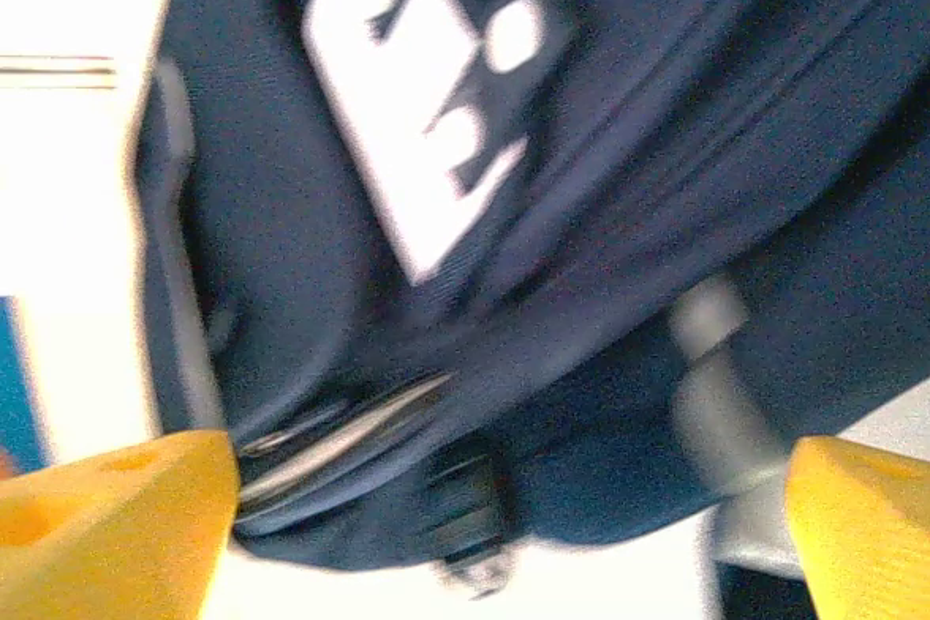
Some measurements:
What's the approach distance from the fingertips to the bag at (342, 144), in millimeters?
About 121 mm.
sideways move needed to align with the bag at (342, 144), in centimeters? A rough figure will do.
Left: 5 cm.
